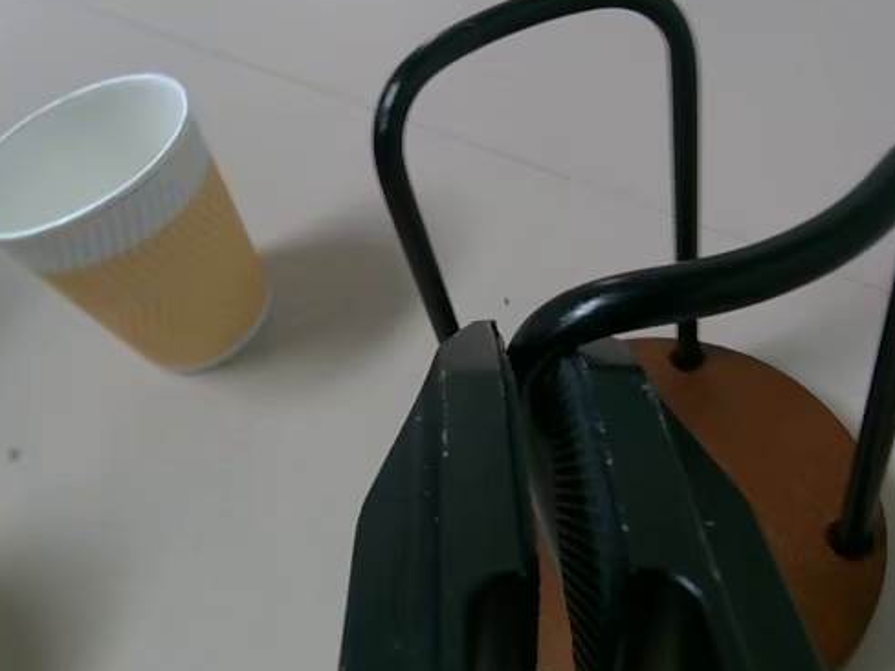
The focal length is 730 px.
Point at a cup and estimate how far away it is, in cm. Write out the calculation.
Location: (182, 268)
Edge pixels: (51, 104), (168, 367)
Span in pixels = sqrt((168 - 51)^2 + (367 - 104)^2) = 288 px
True span ≈ 10.3 cm
Depth = focal length * true span / span in pixels = 730 * 10.3 / 288 = 26.1 cm
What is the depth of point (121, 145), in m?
0.257
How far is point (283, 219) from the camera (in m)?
0.318
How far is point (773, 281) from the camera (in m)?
0.073
